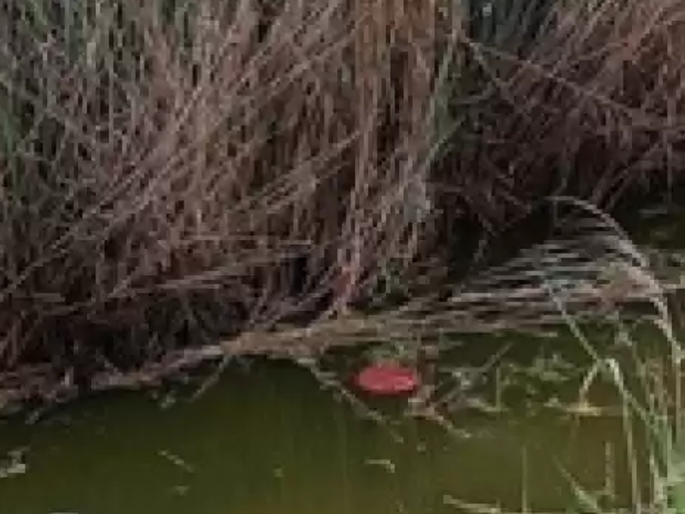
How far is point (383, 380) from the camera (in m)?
3.81
